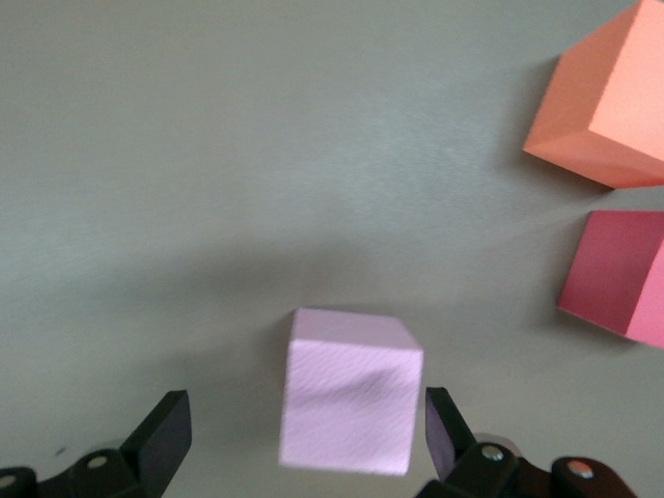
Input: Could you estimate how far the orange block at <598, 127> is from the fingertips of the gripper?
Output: 7 inches
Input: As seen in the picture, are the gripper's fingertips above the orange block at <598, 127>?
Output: no
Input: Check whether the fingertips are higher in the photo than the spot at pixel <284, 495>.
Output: yes
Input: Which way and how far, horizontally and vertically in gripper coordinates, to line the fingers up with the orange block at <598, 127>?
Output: right: 5 inches; up: 4 inches
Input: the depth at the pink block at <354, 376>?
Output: 7 inches
